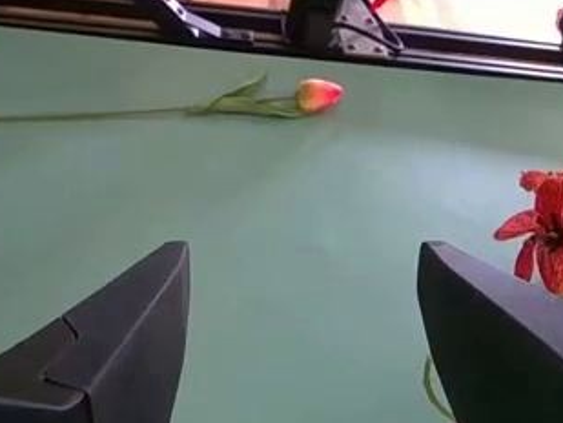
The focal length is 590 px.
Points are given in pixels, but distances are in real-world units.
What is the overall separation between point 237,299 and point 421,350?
0.146 meters

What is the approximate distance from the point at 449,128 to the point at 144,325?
1.942ft

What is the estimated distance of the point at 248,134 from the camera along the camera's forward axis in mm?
571

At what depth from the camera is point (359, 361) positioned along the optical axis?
0.448 m

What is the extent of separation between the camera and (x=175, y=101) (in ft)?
1.898

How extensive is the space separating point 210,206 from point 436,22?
401 millimetres

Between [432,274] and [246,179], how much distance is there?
44.1 centimetres

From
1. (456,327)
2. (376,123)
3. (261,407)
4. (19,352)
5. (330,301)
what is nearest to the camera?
(19,352)

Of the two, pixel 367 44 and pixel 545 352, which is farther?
pixel 367 44

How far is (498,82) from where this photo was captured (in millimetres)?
689

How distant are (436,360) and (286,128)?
1.627ft

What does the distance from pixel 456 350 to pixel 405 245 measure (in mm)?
436

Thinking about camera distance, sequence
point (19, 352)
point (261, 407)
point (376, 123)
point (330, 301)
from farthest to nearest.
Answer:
point (376, 123)
point (330, 301)
point (261, 407)
point (19, 352)

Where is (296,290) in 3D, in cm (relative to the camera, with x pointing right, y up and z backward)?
(1.1, -6.2, -47.5)

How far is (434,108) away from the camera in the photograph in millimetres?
640

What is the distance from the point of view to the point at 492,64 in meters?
0.683

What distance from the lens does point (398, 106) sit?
0.632 meters

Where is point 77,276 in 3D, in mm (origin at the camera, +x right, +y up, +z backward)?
(-156, -49, -449)

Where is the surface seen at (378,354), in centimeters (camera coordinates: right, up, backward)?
(7.2, -10.7, -45.4)

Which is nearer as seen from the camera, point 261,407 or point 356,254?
point 261,407

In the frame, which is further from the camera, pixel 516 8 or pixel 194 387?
pixel 516 8

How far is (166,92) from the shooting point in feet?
1.917

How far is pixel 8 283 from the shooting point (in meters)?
0.435
